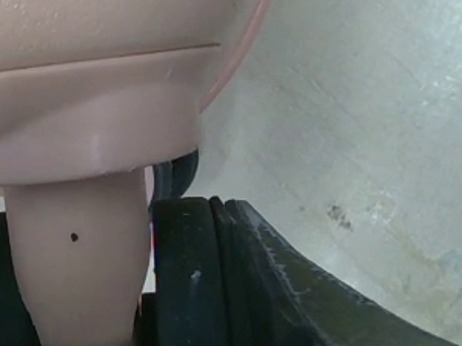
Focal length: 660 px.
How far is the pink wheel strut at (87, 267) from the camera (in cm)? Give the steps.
True size ≈ 2.2 cm
Edge pixels: (17, 277), (148, 260)
Size in pixels = √((148 − 17)² + (277 − 260)²) = 132 px
Depth = focal length × true size ÷ size in pixels = 660 × 2.2 ÷ 132 = 11.0 cm
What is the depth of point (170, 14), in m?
0.091
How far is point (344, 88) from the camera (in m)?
0.303
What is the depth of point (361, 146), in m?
0.306
